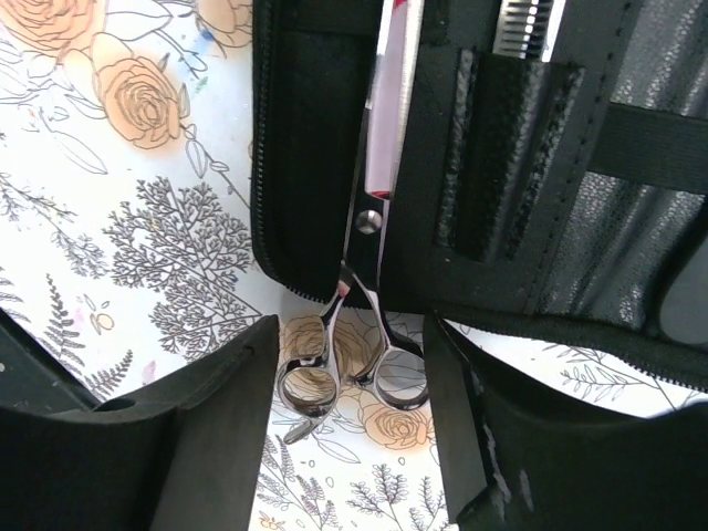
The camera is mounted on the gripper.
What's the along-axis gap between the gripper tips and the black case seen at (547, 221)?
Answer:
0.8 centimetres
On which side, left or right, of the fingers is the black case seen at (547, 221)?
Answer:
Right
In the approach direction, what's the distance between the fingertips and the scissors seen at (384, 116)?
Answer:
1.9 centimetres
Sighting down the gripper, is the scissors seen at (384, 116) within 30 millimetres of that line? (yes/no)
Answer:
No
